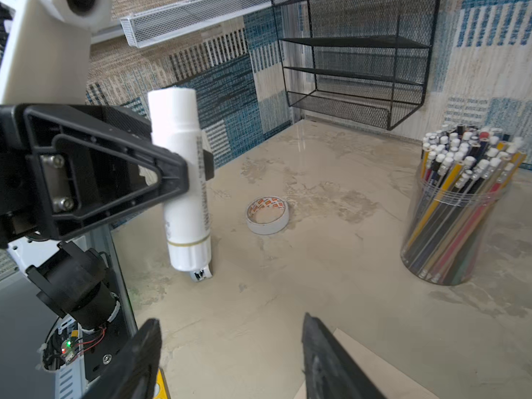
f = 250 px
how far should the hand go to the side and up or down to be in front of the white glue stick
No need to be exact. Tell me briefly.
You'd go 3 cm left and 6 cm up.
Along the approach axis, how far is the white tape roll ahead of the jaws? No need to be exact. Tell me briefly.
Around 34 cm forward.
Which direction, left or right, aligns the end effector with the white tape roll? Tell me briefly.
Right.
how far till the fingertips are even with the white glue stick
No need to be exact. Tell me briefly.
Approx. 6 cm.
